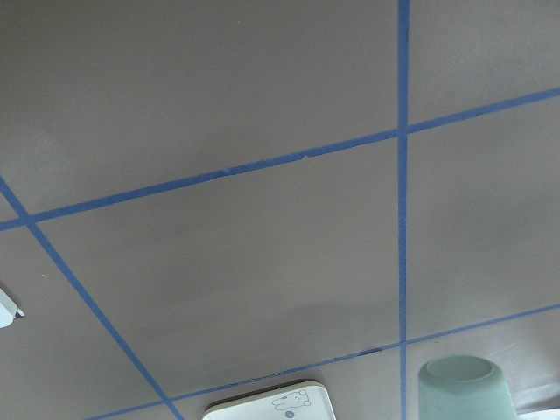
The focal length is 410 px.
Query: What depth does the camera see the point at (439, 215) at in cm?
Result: roughly 49.6 cm
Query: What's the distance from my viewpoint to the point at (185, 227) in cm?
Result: roughly 45.5 cm
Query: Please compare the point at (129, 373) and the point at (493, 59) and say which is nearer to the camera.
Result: the point at (493, 59)
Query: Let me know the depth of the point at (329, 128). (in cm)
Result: roughly 40.4 cm
